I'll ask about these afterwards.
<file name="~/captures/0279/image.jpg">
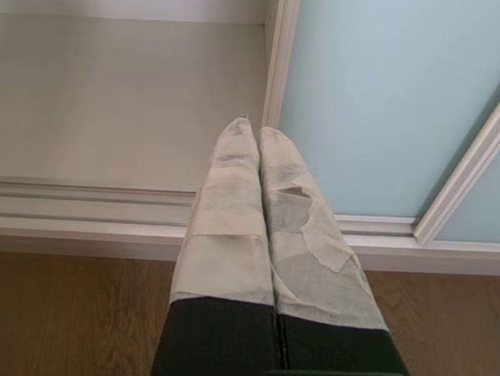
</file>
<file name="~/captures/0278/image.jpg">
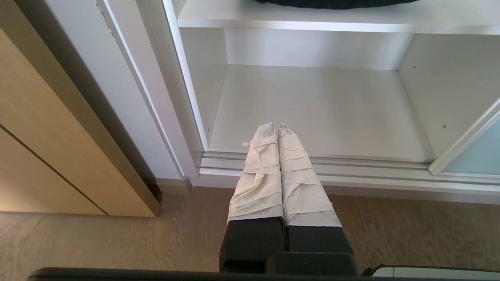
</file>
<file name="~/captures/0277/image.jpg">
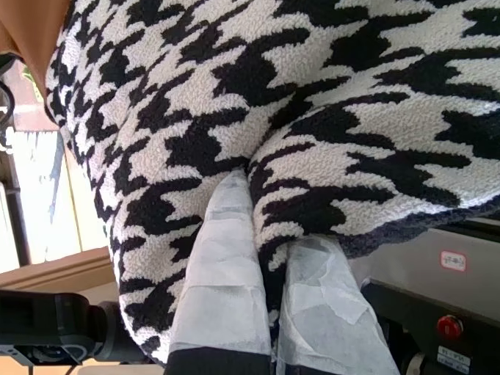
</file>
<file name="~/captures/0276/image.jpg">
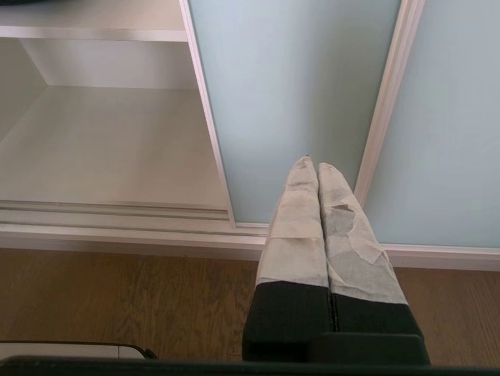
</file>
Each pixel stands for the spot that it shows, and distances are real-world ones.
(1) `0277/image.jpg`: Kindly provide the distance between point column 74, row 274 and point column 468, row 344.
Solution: 1184 mm
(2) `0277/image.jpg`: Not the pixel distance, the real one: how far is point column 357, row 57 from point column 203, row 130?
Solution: 54 mm
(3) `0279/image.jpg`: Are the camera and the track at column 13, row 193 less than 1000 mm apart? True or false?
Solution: true
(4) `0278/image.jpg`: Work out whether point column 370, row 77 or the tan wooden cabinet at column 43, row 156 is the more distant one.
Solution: point column 370, row 77
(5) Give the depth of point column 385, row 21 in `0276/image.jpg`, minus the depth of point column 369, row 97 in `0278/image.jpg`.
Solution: -626 mm
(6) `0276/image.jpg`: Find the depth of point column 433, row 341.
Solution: 704 mm
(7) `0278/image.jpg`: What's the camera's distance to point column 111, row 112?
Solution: 560 mm
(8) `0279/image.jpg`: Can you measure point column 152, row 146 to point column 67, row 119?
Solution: 182 mm
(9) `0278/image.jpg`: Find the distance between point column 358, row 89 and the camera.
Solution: 1053 mm
